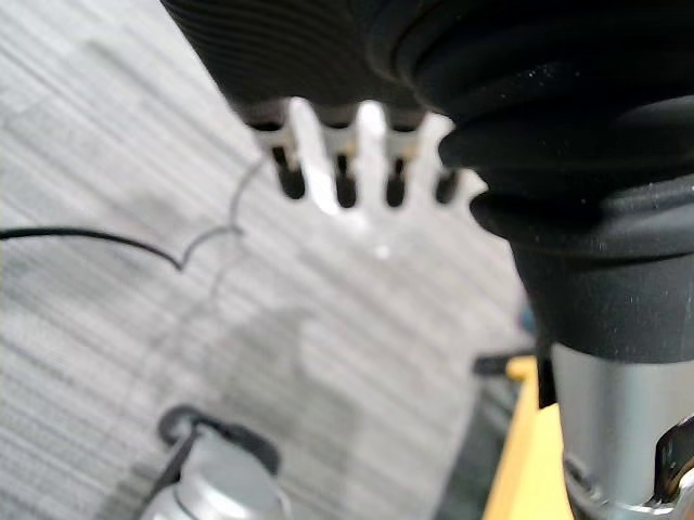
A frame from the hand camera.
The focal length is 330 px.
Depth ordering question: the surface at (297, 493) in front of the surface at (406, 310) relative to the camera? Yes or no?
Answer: Yes.
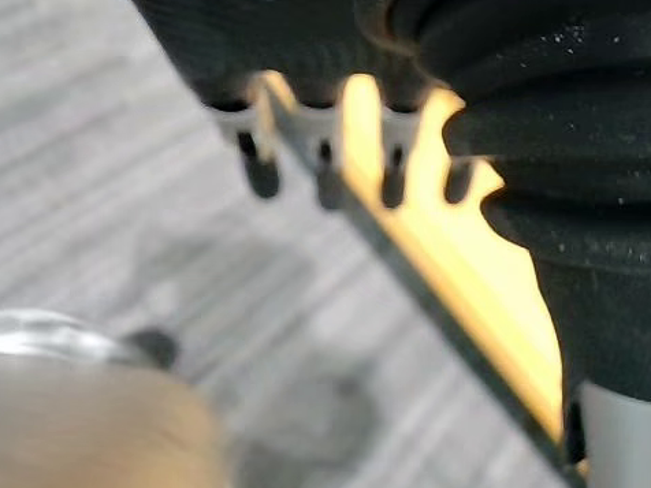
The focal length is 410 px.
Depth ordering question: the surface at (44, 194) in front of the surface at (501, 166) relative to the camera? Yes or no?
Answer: No.
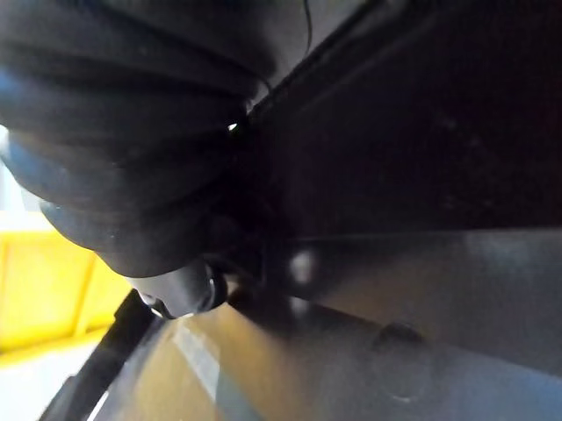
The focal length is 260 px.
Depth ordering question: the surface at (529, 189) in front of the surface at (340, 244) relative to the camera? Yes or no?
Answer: Yes.
